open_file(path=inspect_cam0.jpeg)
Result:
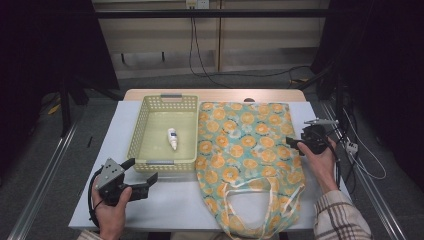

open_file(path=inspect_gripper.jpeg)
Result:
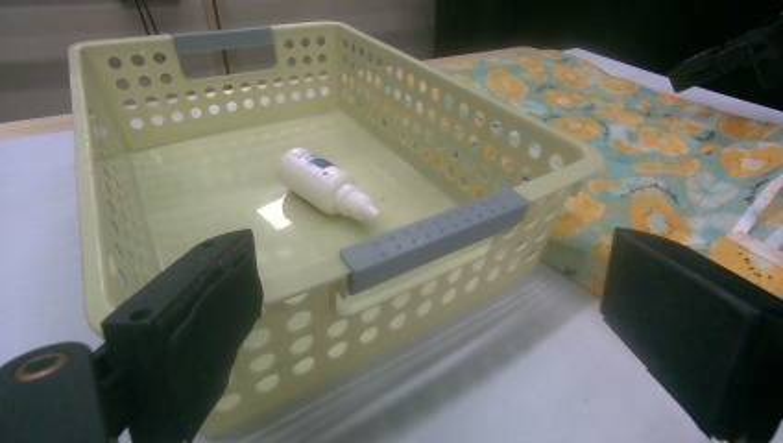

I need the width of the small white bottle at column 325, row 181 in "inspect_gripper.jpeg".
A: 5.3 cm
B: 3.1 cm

B

